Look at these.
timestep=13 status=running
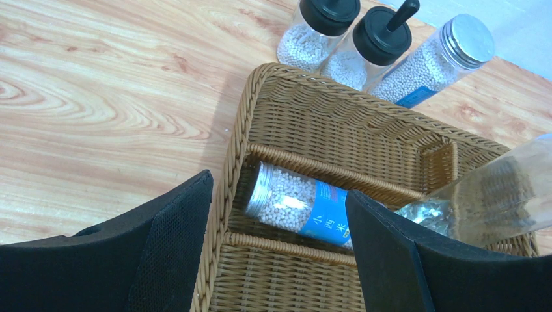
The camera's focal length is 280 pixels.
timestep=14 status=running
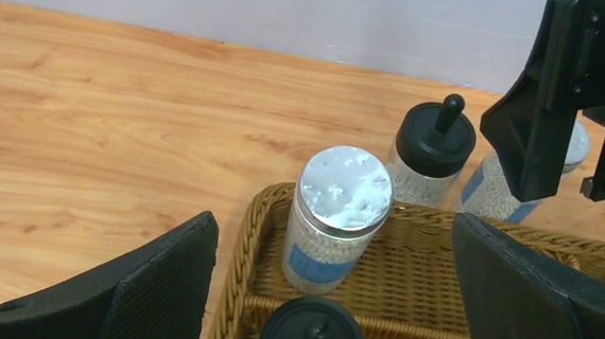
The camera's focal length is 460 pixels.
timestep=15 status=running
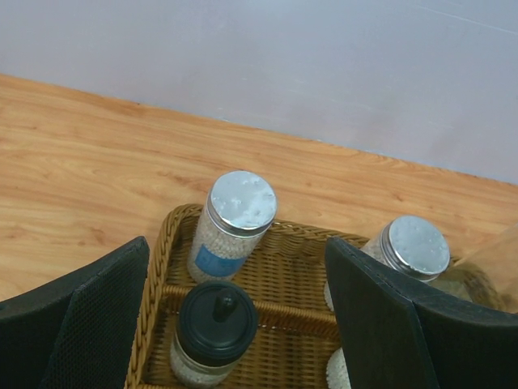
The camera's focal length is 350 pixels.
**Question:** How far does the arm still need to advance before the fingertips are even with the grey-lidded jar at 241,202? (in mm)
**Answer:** 98 mm

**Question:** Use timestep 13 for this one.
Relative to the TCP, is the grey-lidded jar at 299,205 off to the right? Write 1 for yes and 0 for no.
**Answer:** 1

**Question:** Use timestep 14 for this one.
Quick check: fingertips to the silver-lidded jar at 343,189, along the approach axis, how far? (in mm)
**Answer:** 79 mm

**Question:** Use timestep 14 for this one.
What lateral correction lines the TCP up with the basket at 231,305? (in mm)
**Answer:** left by 75 mm

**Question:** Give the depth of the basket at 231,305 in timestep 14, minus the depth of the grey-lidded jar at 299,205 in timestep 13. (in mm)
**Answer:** 55 mm

